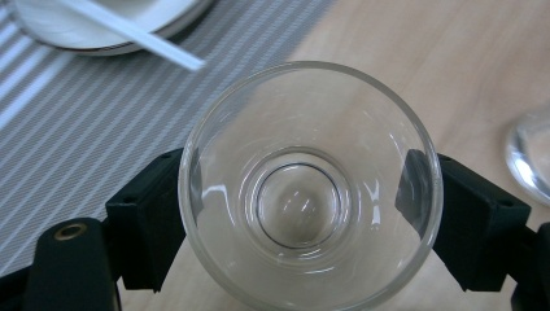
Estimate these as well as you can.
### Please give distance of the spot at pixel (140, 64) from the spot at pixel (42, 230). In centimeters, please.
roughly 14.1 centimeters

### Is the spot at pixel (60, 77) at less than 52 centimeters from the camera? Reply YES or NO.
YES

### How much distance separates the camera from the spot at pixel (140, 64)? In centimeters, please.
Maybe 22.5 centimeters.

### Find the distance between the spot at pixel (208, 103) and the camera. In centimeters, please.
20.9 centimeters from the camera.

